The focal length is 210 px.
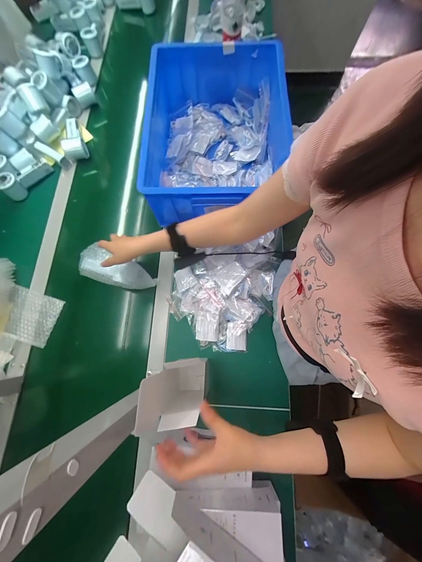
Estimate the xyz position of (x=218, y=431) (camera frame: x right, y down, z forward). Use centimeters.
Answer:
(1.0, 19.3, 27.3)

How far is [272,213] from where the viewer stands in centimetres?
31.0

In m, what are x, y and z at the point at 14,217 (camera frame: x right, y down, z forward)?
(-0.649, -0.211, 0.704)

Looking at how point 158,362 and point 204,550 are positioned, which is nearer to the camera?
point 204,550

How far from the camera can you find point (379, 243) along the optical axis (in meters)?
0.167

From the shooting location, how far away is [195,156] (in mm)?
639

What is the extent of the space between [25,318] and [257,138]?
81.3 centimetres

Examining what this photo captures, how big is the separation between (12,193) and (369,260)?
870 mm

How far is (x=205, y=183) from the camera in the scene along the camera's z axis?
60.7 cm

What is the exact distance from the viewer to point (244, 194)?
45.6 centimetres

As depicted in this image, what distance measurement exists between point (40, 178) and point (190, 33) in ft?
2.840

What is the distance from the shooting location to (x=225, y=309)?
0.516 metres

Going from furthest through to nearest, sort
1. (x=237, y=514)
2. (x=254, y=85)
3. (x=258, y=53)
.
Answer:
1. (x=254, y=85)
2. (x=258, y=53)
3. (x=237, y=514)

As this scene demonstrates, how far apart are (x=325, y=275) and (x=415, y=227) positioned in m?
0.097

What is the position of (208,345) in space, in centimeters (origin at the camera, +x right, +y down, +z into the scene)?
(-0.5, 15.8, 52.3)

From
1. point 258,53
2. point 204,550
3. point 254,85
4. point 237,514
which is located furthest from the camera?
point 254,85

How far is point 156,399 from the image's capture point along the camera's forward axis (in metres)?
0.461

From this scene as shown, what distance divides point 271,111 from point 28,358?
92.5 cm

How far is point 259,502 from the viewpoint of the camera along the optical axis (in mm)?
353

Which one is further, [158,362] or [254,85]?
[254,85]

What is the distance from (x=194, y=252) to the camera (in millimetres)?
452

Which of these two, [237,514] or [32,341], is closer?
[237,514]

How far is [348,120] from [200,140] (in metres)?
0.563
